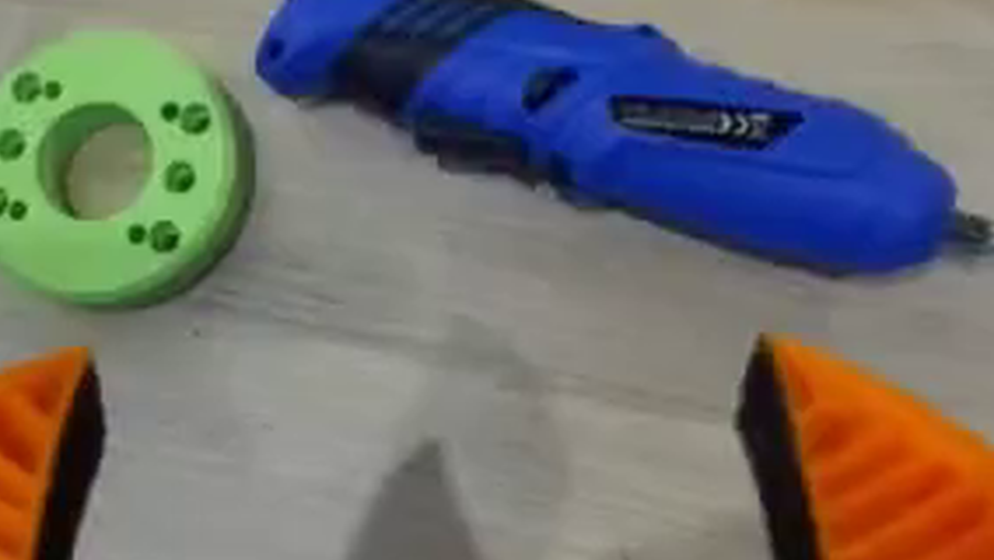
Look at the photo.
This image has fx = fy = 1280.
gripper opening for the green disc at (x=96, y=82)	8.7 centimeters
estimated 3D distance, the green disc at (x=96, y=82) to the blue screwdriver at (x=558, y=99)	14.7 centimeters
